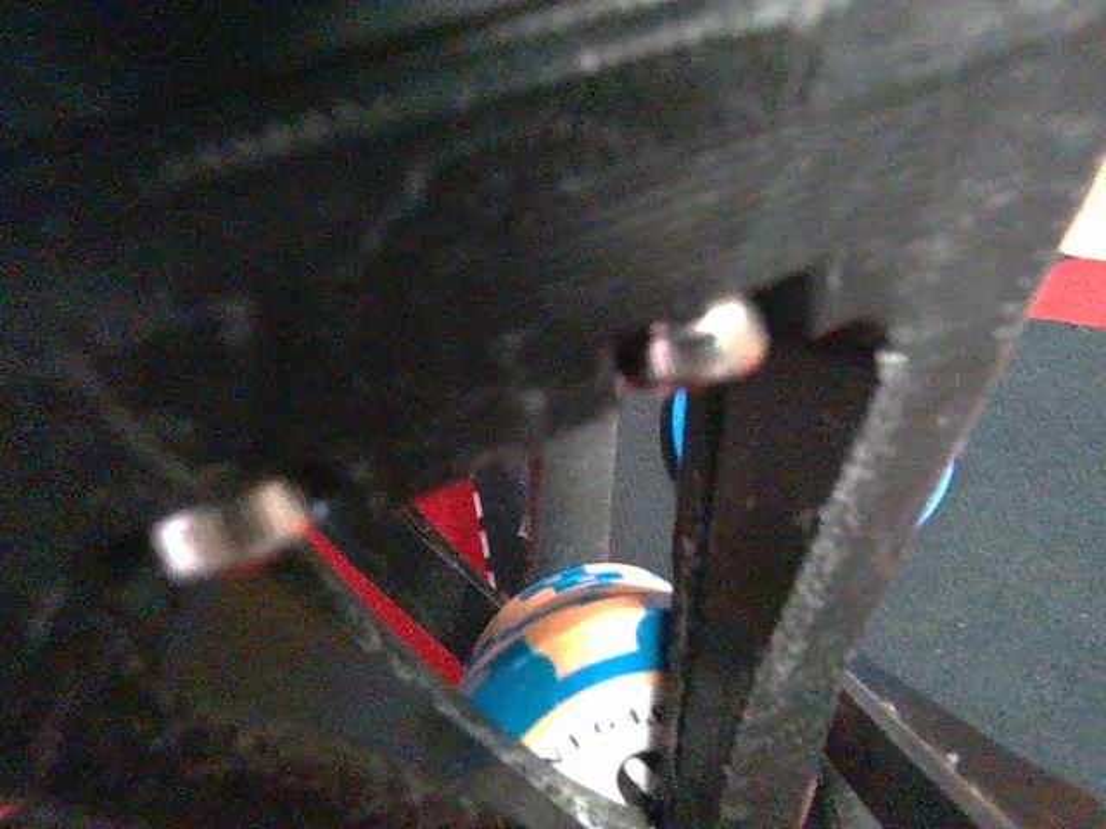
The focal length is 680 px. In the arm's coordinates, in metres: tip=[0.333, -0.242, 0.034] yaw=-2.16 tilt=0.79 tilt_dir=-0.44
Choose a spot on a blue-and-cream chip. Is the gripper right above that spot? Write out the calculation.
Blue-and-cream chip: pixel (581, 665)
Spot straight below the gripper: (556, 664)
Error right in the image ≈ 0.007 m
Error up in the image ≈ 0.000 m
Image right, in the arm's axes = (cos(yaw), sin(yaw)) = (cos(-2.16), sin(-2.16)) = (-0.556, -0.831)
Image up, in the arm's axes = (-sin(yaw), cos(yaw)) = (0.831, -0.556)
Move = error right · image right + error up · image up = 0.007 · (-0.556, -0.831) + 0.000 · (0.831, -0.556) = (-0.004, -0.006) m
Goal = tip + move = (0.333, -0.242) + (-0.004, -0.006) = (0.329, -0.248) m
Length of the move = √((-0.004)² + (-0.006)²) = 0.007 m
Lined up (within 0.02 m)? 0.007 < 0.02, so yes
